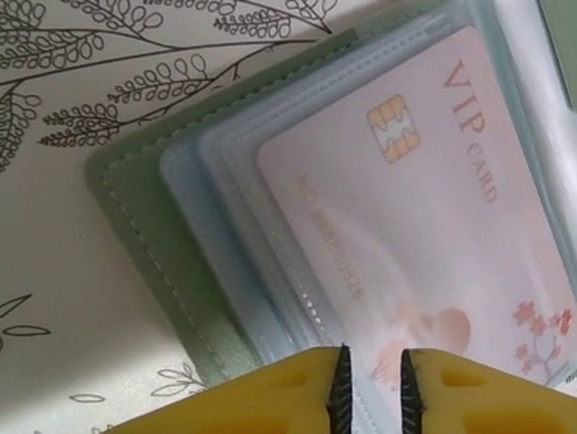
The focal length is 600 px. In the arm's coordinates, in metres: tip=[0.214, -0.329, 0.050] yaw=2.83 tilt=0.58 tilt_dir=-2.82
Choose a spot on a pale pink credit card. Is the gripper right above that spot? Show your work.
Pale pink credit card: pixel (402, 185)
Going straight down, the gripper lands at: (319, 323)
Offset right in the picture ≈ 0.018 m
Offset up in the picture ≈ 0.026 m
Picture right, in the arm's axes = (cos(yaw), sin(yaw)) = (cos(2.83), sin(2.83)) = (-0.952, 0.307)
Picture up, in the arm's axes = (-sin(yaw), cos(yaw)) = (-0.307, -0.952)
Move = offset right * picture right + offset up * picture up = 0.018 * (-0.952, 0.307) + 0.026 * (-0.307, -0.952) = (-0.025, -0.019) m
Goal = tip + move = (0.214, -0.329) + (-0.025, -0.019) = (0.189, -0.348) m
Length of the move = sqrt((-0.025)^2 + (-0.019)^2) = 0.031 m
Lined up (within 0.02 m)? 0.031 >= 0.02, so no
